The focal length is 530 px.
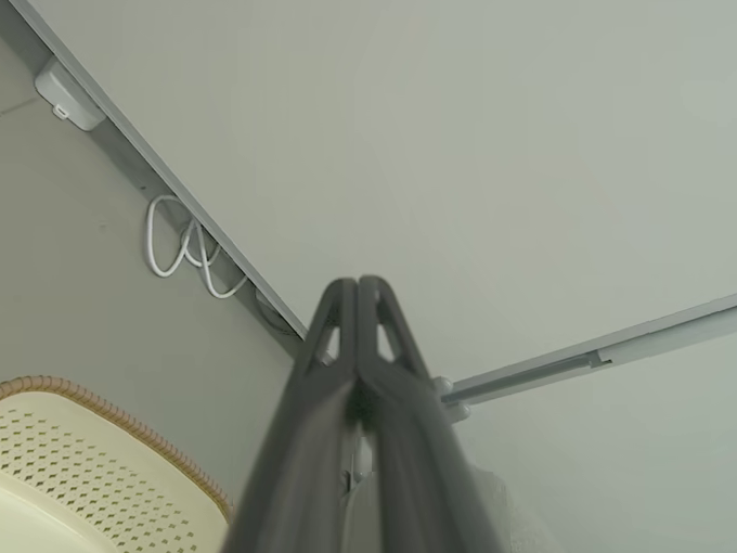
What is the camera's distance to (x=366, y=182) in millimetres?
718

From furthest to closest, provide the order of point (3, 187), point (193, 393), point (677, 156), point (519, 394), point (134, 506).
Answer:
point (519, 394) > point (193, 393) > point (677, 156) > point (3, 187) > point (134, 506)

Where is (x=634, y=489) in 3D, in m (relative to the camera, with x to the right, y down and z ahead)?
(0.533, 0.427, 1.059)

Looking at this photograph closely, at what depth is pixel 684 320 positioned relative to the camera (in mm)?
816

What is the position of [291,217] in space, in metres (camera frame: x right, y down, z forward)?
(-0.111, -0.086, 0.763)

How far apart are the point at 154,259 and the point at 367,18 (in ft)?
1.44

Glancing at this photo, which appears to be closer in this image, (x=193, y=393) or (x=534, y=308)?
(x=193, y=393)

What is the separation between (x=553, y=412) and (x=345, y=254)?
0.49 m

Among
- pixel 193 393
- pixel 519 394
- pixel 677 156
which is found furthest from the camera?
pixel 519 394

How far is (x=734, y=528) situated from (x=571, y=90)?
1.03m

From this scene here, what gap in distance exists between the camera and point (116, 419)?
17.06 inches

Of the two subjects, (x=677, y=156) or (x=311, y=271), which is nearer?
(x=677, y=156)

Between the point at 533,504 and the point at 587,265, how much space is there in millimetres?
622

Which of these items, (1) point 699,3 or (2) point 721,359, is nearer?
(1) point 699,3

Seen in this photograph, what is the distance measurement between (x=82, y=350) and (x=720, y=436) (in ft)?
3.39

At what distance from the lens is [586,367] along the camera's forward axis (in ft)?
2.92

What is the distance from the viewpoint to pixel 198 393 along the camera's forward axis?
74.1cm

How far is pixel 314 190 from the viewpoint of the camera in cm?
73.2

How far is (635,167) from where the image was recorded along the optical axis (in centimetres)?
67.0

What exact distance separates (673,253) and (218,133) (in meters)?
0.65

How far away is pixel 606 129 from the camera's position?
25.34 inches

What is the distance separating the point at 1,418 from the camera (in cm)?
41.5

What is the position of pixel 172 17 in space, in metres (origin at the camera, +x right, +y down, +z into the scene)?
(-0.231, -0.306, 0.609)
